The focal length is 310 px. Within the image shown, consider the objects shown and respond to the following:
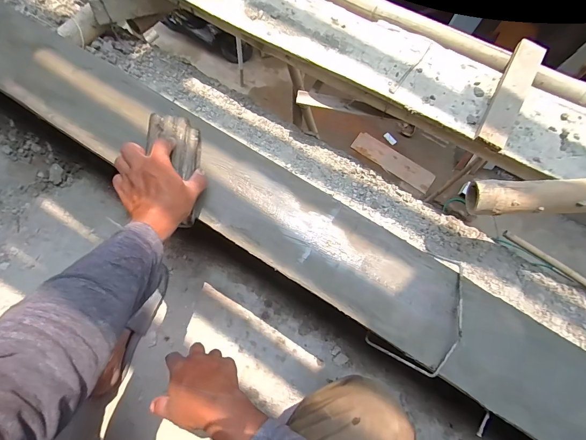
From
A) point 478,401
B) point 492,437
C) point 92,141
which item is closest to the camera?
point 478,401

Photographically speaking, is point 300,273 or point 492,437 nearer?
point 300,273

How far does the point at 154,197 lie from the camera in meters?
0.41

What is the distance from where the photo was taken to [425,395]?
0.63 m

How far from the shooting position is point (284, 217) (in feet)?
1.62

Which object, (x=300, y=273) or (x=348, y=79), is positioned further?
(x=348, y=79)

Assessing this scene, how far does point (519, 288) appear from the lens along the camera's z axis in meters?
0.69

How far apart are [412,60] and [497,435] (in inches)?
29.01

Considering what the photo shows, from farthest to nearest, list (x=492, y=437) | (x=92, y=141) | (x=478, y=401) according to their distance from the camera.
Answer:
(x=492, y=437), (x=92, y=141), (x=478, y=401)

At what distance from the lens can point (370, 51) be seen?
646 millimetres

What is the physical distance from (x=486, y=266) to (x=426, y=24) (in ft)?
1.79

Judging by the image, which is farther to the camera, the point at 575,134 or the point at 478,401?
the point at 575,134

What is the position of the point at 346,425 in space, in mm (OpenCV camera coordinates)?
(66, 254, 389)

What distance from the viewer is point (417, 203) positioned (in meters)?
0.74

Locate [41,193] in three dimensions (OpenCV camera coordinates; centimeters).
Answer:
(-58.1, -6.0, 72.6)

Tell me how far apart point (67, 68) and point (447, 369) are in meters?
0.77

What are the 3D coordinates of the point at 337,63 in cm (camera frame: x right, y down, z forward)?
(9.0, -31.9, 64.2)

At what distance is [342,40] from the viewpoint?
0.66 meters

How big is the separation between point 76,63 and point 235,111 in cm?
34.6

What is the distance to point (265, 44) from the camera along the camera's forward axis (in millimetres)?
684

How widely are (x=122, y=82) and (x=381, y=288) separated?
1.815ft

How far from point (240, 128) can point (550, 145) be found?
0.65 metres

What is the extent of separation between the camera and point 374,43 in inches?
25.83
